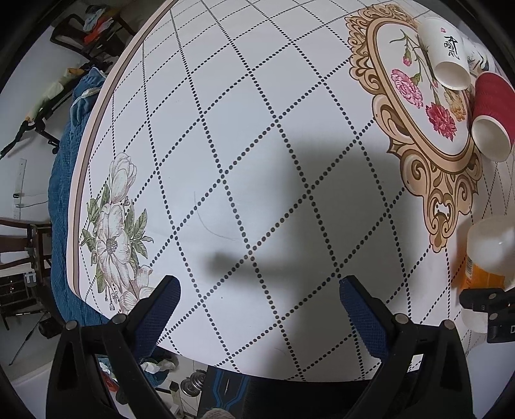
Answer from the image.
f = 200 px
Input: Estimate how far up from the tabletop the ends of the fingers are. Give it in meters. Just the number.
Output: 0.024
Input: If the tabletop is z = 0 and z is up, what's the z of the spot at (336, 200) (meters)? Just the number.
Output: 0.000
